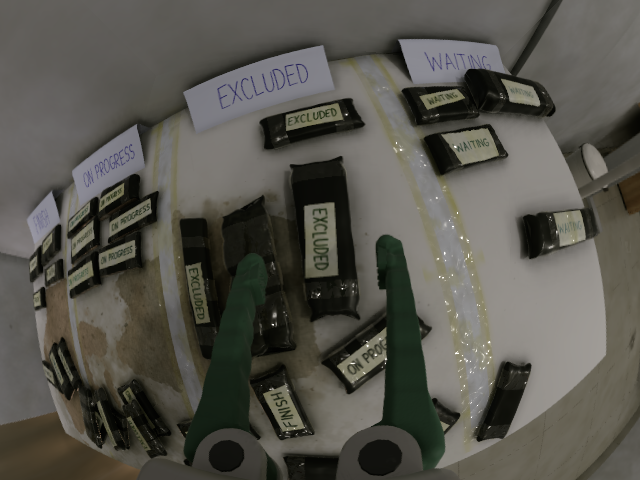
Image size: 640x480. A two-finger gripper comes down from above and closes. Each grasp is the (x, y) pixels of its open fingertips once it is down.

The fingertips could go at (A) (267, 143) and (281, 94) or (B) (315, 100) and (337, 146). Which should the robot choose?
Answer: B

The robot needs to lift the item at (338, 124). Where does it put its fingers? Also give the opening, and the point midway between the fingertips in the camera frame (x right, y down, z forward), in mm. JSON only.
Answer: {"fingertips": [[309, 102], [313, 151]], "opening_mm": 81, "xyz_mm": [-11, -142, 278]}

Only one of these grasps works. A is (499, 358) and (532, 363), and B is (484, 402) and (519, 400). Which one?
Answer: B

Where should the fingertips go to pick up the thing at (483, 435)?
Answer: [[472, 419], [527, 386]]

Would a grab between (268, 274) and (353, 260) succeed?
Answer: No

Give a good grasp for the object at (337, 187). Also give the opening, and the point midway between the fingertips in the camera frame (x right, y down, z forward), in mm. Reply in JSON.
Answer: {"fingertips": [[290, 243], [362, 233]], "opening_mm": 74, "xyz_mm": [6, -1, 244]}

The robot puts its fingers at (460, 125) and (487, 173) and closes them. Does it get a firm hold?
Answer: Yes

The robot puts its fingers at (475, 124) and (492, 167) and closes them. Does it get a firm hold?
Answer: Yes

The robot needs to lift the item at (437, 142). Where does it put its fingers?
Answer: [[453, 127], [480, 174]]

